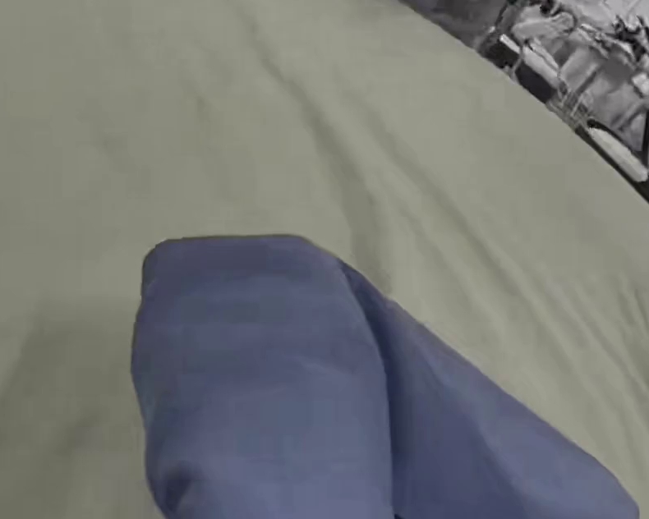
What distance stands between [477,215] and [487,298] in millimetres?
93

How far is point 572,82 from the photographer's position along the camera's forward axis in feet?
11.24

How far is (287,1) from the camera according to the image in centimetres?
50.9

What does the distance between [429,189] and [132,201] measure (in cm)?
21.4

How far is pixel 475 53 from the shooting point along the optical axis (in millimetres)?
875

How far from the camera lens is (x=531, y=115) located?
75.7cm

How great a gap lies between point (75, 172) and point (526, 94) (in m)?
0.93

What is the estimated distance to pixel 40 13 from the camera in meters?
0.27

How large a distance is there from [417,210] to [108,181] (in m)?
0.19

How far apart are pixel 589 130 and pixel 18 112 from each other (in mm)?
3210

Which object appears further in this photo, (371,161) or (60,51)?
(371,161)

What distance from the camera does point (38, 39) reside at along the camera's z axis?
24.3 centimetres

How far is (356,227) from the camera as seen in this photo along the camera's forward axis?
25.8 centimetres

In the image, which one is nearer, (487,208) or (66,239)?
(66,239)

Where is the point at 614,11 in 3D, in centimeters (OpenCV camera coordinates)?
(213.6, -191.8, 278.4)

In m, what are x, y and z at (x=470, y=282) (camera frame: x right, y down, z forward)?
(0.090, 0.013, 0.280)

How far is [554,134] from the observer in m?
0.77

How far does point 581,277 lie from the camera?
1.276ft

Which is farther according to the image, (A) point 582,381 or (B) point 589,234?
(B) point 589,234

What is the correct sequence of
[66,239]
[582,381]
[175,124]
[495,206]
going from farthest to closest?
[495,206], [582,381], [175,124], [66,239]

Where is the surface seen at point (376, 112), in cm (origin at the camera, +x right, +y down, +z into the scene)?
(4.4, -12.4, 38.3)

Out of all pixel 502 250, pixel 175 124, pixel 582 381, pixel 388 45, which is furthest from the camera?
pixel 388 45

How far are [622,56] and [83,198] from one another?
384.4 cm
